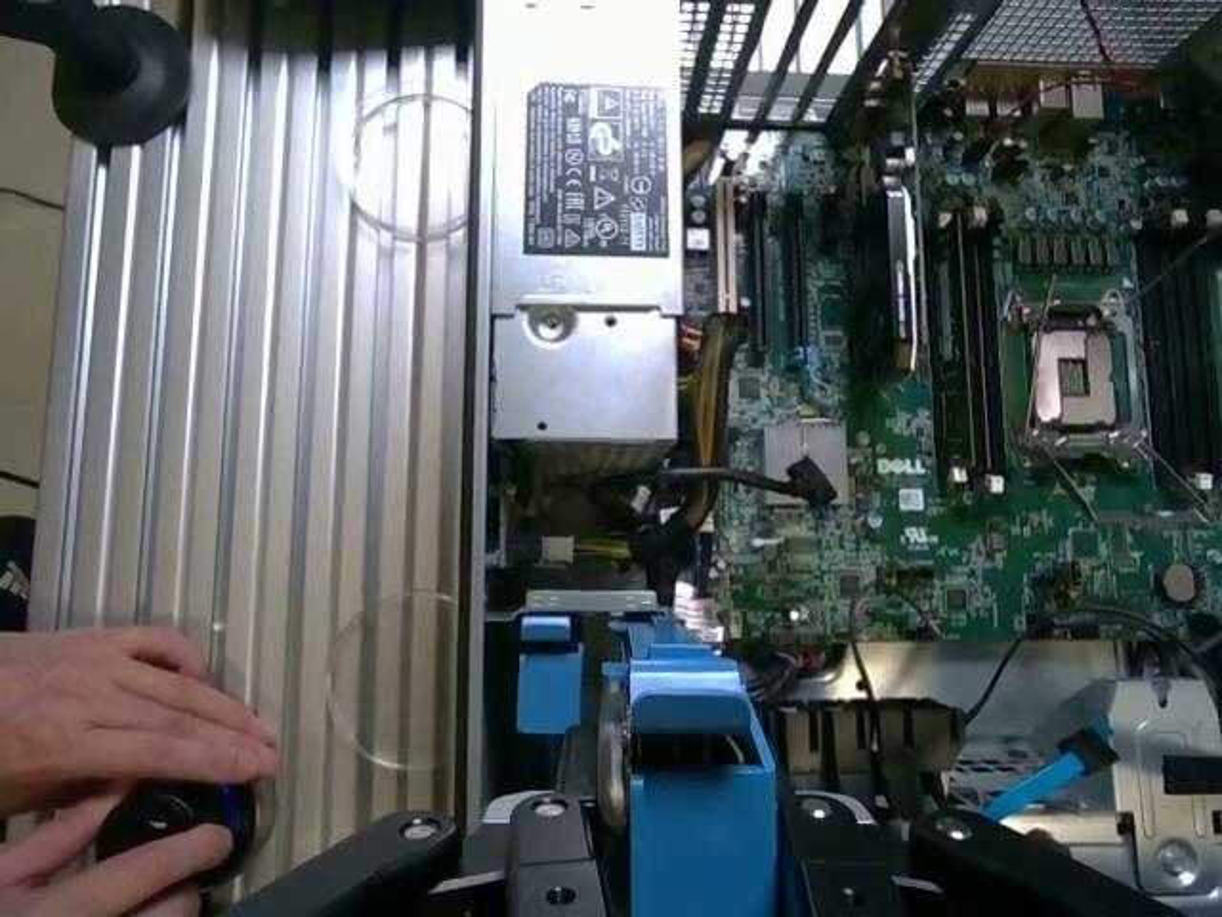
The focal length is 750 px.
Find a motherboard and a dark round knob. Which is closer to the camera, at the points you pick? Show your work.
Motherboard: at (1007, 421), depth: about 41.2 cm
Dark round knob: at (159, 810), depth: about 34.4 cm
Compare the depths: 34.4 < 41.2
Closer: dark round knob
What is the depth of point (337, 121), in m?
0.44
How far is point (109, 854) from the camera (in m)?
0.34
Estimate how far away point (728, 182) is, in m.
0.41
